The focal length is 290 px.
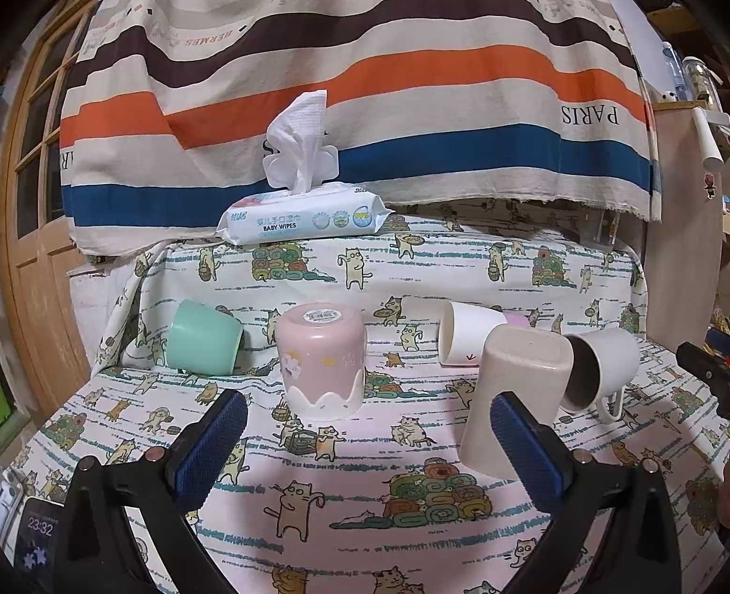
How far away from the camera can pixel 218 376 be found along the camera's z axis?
1.047 ft

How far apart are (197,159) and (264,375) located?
32.0 centimetres

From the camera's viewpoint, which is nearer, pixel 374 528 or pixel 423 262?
pixel 374 528

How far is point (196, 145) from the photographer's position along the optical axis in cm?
32.3

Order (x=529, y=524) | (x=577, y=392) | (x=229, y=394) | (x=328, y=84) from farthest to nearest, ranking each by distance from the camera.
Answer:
(x=328, y=84) > (x=577, y=392) > (x=529, y=524) > (x=229, y=394)

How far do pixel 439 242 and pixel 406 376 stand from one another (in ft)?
0.582

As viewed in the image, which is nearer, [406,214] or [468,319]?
[468,319]

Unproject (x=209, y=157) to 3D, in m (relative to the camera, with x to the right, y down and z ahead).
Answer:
(-0.227, -0.207, 0.346)

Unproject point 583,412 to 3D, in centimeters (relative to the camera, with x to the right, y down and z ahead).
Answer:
(23.5, 12.1, 22.7)

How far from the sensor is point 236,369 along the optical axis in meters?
0.345

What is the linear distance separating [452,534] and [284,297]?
12.76 inches

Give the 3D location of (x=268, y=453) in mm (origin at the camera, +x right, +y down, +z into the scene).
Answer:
(-80, 128, 205)

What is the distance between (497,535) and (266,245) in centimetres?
38.1

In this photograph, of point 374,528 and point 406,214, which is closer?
point 374,528

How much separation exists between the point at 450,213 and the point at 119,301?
56.9 cm

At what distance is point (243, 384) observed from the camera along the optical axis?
0.303 m

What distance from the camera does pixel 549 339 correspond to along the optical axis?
17.7 centimetres

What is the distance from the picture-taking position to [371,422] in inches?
9.88

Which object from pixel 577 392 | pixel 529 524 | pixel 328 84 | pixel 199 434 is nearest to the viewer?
pixel 199 434

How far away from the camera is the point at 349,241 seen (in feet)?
1.176

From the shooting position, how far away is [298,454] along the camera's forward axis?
0.209 meters

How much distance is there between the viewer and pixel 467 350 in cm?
31.2
